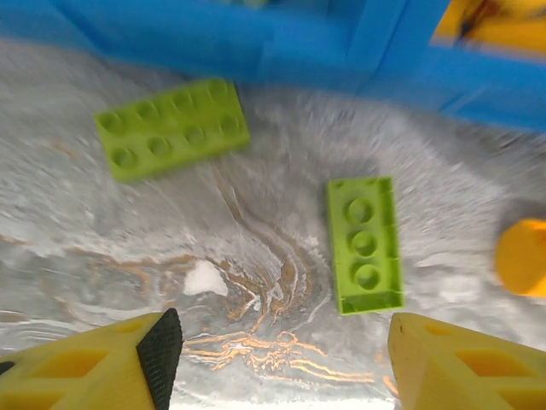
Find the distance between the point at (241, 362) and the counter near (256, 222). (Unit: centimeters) 7.0 centimeters
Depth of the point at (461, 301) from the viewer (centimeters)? 17.6 centimeters
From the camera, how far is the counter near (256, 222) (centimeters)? 16.9 centimeters
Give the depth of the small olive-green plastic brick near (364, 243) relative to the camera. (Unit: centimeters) 16.2 centimeters
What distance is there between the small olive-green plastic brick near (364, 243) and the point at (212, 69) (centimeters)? 10.6 centimeters
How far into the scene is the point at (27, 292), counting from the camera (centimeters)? 16.0 centimeters
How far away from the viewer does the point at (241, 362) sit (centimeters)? 16.6 centimeters
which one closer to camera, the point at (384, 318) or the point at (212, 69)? the point at (212, 69)
